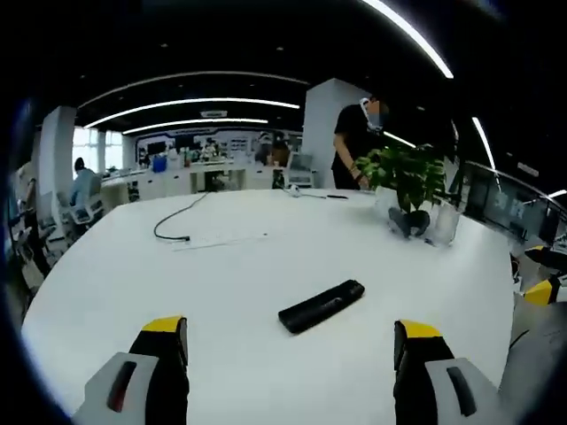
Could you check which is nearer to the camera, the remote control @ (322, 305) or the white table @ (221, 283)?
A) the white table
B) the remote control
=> B)
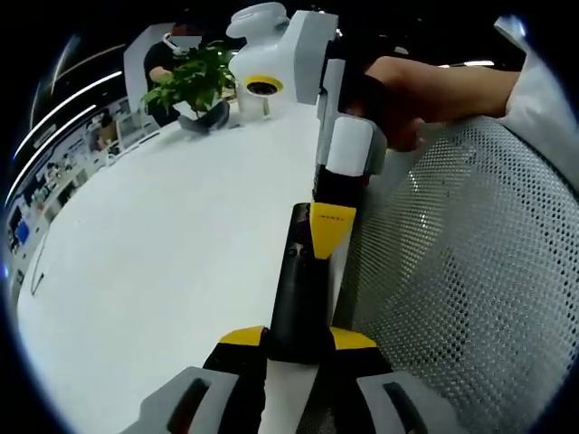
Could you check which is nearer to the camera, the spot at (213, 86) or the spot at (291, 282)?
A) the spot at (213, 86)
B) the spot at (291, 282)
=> B)
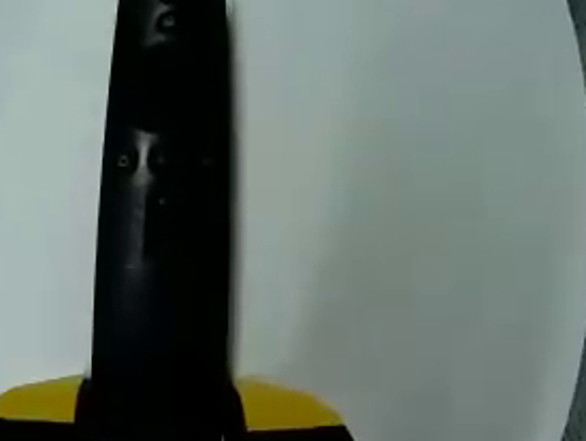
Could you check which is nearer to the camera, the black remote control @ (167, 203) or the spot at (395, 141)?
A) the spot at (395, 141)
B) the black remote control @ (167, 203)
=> B)
